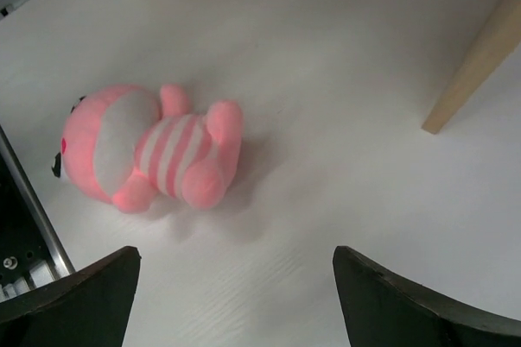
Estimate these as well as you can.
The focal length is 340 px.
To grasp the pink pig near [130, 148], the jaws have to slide left.
